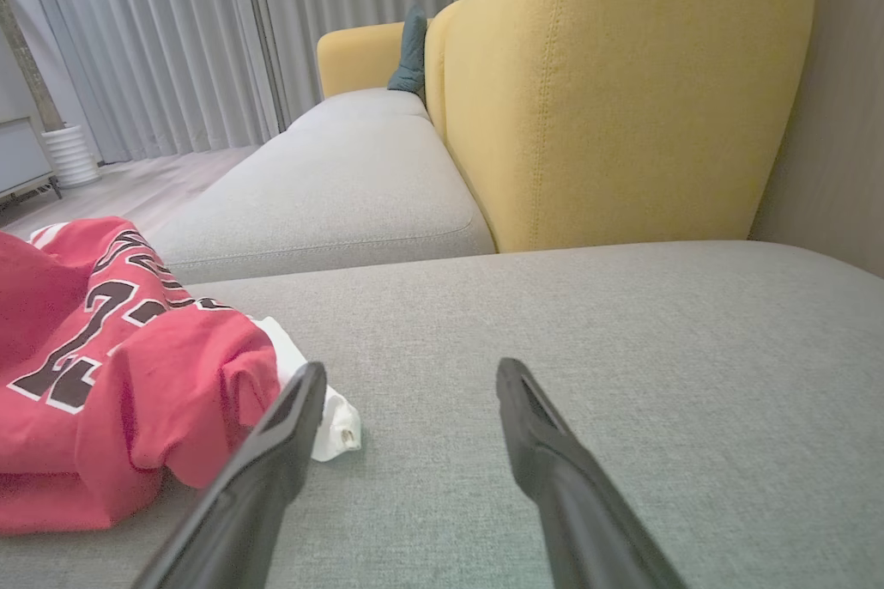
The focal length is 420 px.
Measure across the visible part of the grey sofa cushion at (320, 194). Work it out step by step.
Actual span ≈ 49.0 cm
Opposite edges: (183, 208), (462, 181)
Span in pixels = √((462 − 183)² + (208 − 181)²) = 280 px
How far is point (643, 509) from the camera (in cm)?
17.9
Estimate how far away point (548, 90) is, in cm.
44.8
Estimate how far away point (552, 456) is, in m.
0.078
